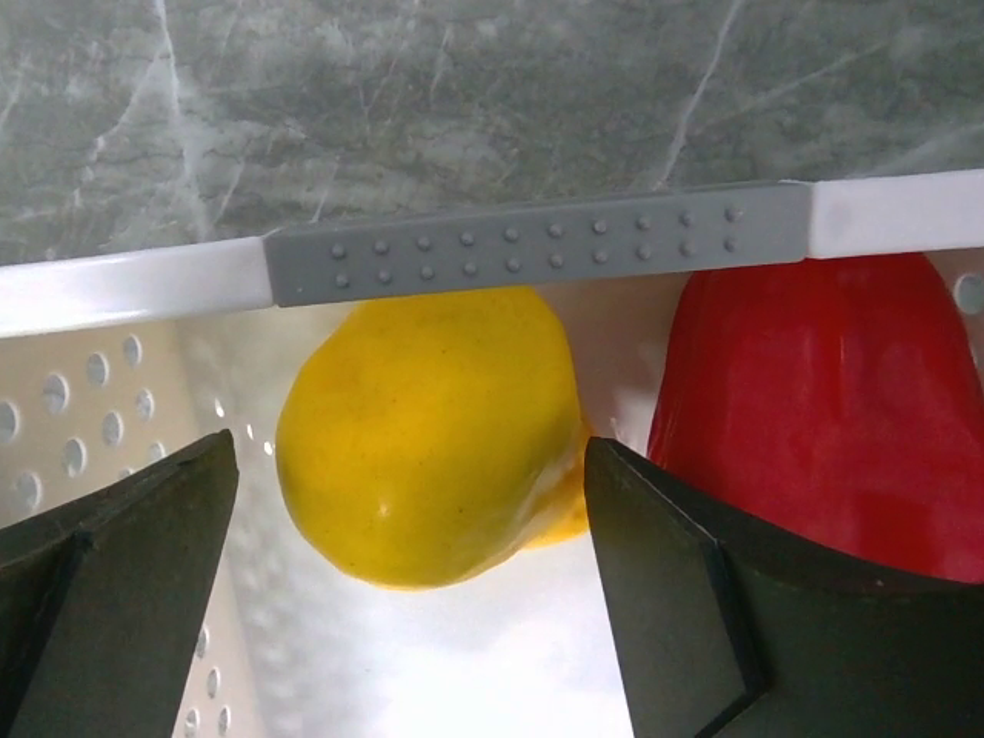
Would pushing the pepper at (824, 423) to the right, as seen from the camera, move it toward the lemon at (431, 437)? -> no
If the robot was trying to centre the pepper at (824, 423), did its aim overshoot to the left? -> yes
